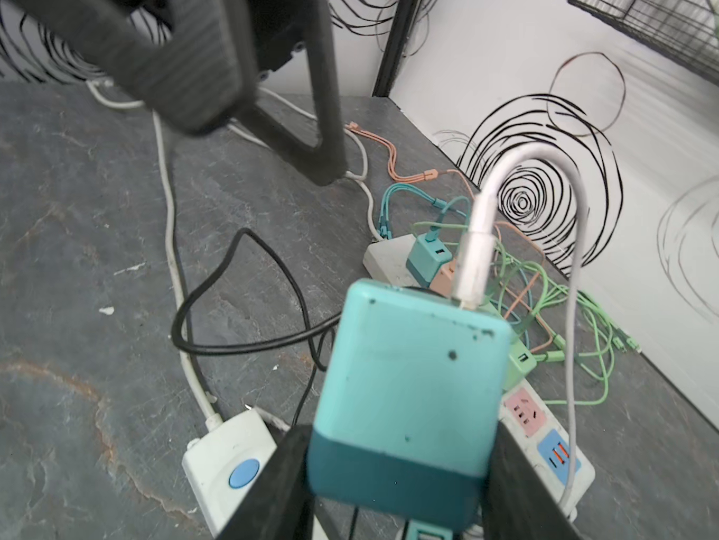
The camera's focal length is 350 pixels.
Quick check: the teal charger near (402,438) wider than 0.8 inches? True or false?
true
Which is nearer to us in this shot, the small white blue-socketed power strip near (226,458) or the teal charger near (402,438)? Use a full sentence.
In the comparison between the small white blue-socketed power strip near (226,458) and the teal charger near (402,438), the closer to the camera is the teal charger.
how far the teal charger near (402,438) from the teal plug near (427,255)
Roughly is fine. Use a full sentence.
The distance separating the teal charger near (402,438) and the teal plug near (427,255) is roughly 12 inches.
